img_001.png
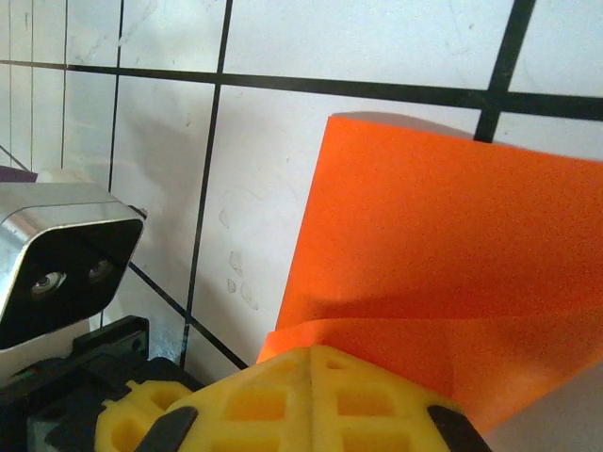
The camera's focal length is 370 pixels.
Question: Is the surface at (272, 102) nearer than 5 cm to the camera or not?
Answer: nope

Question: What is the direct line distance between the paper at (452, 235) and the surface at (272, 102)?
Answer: 7 cm

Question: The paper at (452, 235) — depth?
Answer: 8 cm

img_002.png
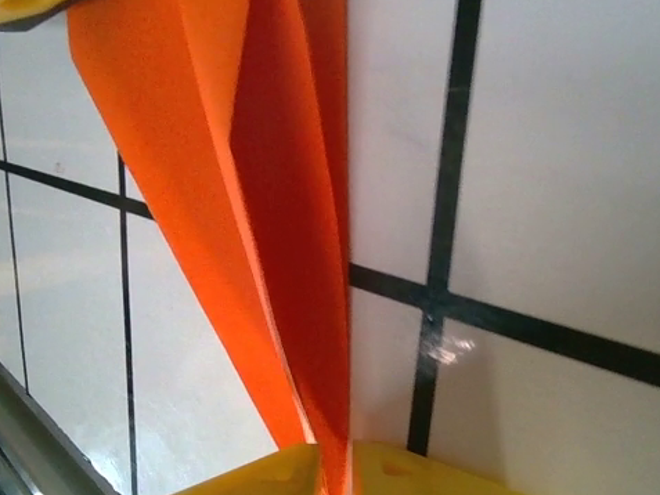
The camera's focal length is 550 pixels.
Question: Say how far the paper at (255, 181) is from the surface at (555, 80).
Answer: 5 cm

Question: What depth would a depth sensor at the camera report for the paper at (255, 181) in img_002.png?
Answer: 10 cm

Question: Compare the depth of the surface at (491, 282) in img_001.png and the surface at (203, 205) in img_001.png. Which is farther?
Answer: the surface at (203, 205) in img_001.png

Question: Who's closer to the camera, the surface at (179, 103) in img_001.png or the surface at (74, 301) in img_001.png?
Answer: the surface at (74, 301) in img_001.png

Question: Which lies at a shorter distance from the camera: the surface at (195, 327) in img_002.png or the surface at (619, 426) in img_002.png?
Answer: the surface at (619, 426) in img_002.png

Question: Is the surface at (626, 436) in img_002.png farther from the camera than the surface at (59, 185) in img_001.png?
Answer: nope

